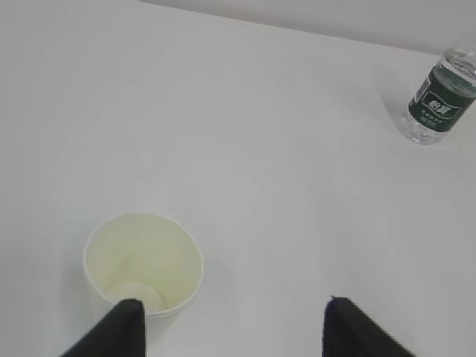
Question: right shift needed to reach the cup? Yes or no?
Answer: no

